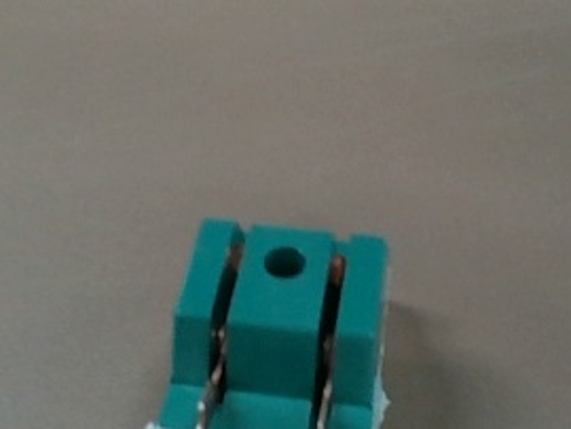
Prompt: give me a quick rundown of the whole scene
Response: A teal-green block with a round hole and two slots holding metal strips sits at the bottom of the frame, cut off by the lower edge. The rest is a plain grey-brown surface, with a soft shadow to the right of the block.

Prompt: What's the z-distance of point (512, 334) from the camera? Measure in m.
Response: It's 0.213 m away.

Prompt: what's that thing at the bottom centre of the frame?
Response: Green slotted block with metal strips

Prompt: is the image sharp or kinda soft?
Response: It's fairly soft and a bit grainy, with no crisp fine detail.

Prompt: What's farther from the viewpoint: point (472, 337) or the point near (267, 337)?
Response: point (472, 337)

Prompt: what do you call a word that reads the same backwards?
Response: A palindrome

